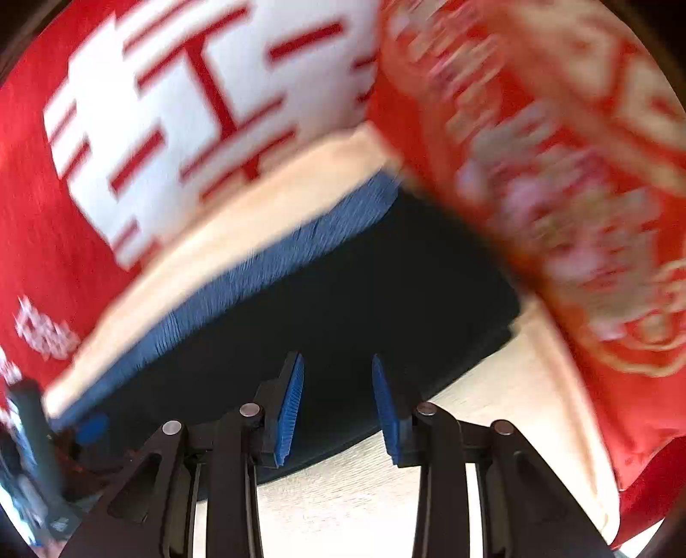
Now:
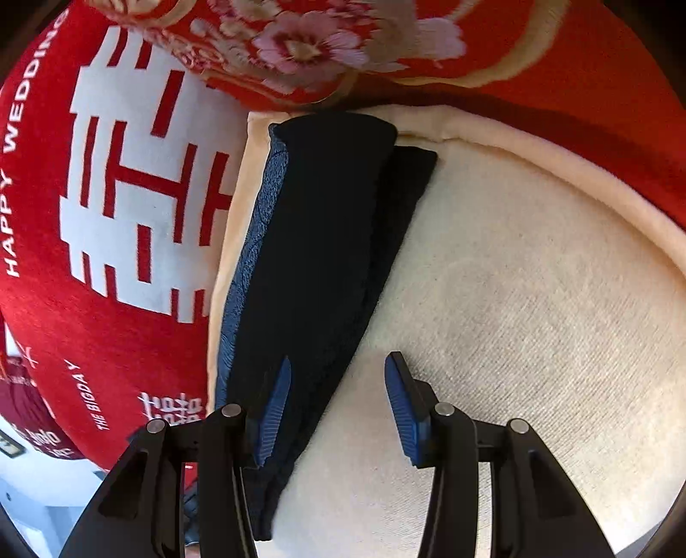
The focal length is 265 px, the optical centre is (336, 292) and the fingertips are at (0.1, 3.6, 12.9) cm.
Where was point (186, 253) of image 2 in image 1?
[178, 195]
